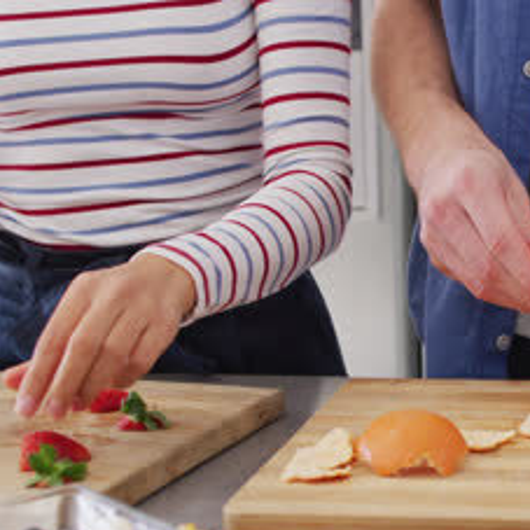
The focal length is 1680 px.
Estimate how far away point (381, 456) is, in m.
1.050
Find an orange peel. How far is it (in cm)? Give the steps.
Location: (412, 442)
Opposite edges: (358, 442), (468, 447)
Apparent span = sqrt((468 - 358)^2 + (447 - 442)^2) = 110 px
Actual span ≈ 6.9 cm
Distance = focal length * actual span / apparent span = 1680 * 6.9 / 110 = 105.4 cm
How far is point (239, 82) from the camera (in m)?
1.314
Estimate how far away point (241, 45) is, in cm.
130.0
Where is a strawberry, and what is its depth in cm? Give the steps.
Location: (57, 444)
Opposite edges: (22, 447), (87, 449)
Apparent span = sqrt((87 - 22)^2 + (449 - 447)^2) = 65 px
Actual span ≈ 4.2 cm
Distance = focal length * actual span / apparent span = 1680 * 4.2 / 65 = 108.6 cm
